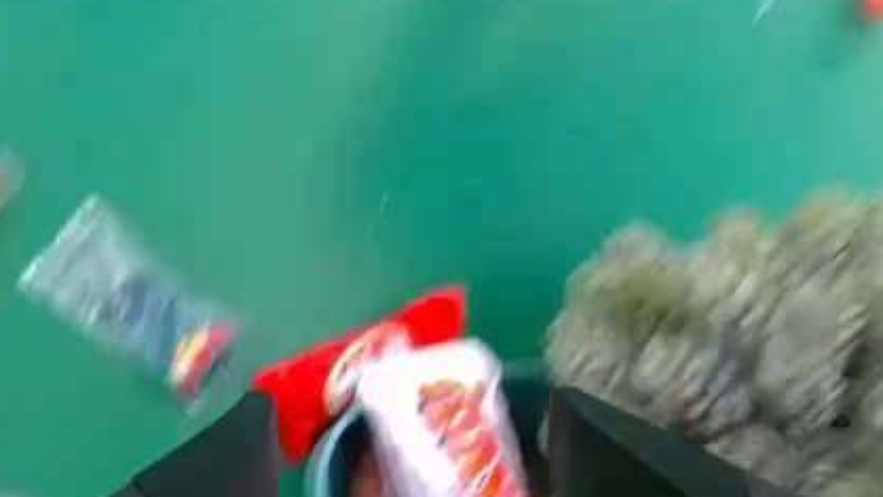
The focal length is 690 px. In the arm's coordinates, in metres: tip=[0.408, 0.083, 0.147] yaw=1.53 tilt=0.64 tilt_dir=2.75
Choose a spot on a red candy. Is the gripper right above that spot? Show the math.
Red candy: at (307, 381)
Where the gripper would land: (271, 457)
Error right in the image ≈ 0.008 m
Error up in the image ≈ 0.025 m
Image right, in the arm's axes = (cos(yaw), sin(yaw)) = (cos(1.53), sin(1.53)) = (0.041, 0.999)
Image up, in the arm's axes = (-sin(yaw), cos(yaw)) = (-0.999, 0.041)
Move = error right · image right + error up · image up = 0.008 · (0.041, 0.999) + 0.025 · (-0.999, 0.041) = (-0.025, 0.009) m
Target = tip + move = (0.408, 0.083) + (-0.025, 0.009) = (0.383, 0.092) m
Distance to move = √((-0.025)² + 0.009²) = 0.027 m
Lined up (within 0.02 m)? 0.027 ≥ 0.02, so no
